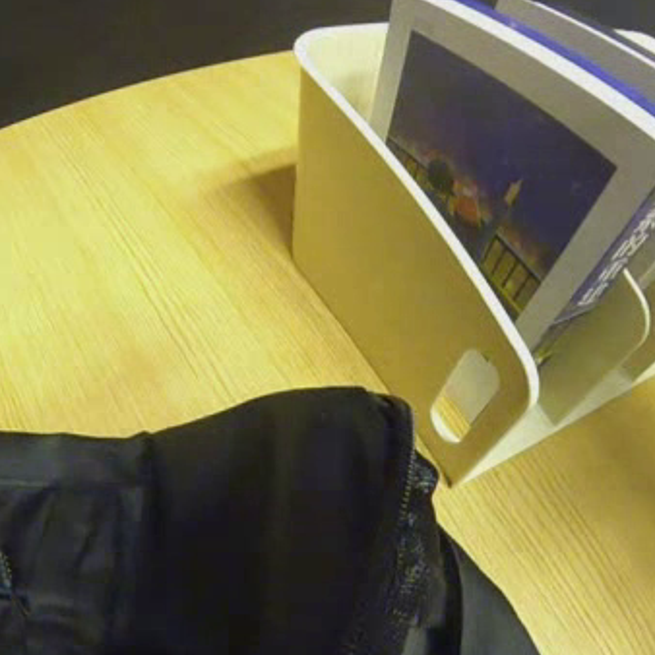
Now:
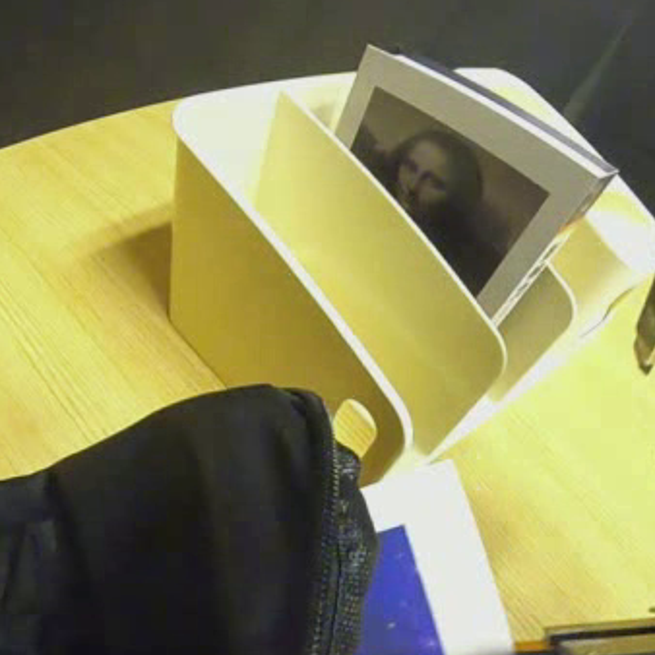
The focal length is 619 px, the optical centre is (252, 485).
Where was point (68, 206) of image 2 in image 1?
[193, 140]
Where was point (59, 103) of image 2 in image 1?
[191, 42]
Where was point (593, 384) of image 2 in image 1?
out of view
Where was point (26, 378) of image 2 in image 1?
[141, 309]
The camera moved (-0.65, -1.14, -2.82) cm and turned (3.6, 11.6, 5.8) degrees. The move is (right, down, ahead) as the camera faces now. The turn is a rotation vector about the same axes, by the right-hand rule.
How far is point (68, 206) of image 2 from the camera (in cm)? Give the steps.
Match in image 1: (193, 140)
Lens distortion: too large to triangulate
Estimated depth ≈ 44.9 cm
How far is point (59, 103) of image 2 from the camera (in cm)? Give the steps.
Match in image 1: (191, 42)
Lens distortion: too large to triangulate
Estimated depth ≈ 44.8 cm
